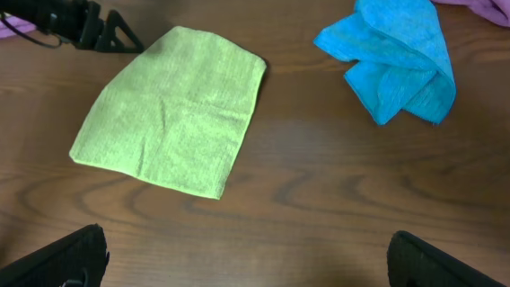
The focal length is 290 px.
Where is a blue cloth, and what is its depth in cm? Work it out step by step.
Pixel: (388, 37)
Endpoints: (355, 90), (439, 24)
Apparent size = sqrt((439 - 355)**2 + (90 - 24)**2) = 107 px
True size ~ 16.9 cm
Distance from the camera = focal length * true size / apparent size = 290 * 16.9 / 107 = 45.8 cm
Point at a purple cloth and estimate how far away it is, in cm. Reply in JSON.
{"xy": [502, 3], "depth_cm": 42.6}
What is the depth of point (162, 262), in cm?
40.9
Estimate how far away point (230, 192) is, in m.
0.430
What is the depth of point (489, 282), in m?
0.062
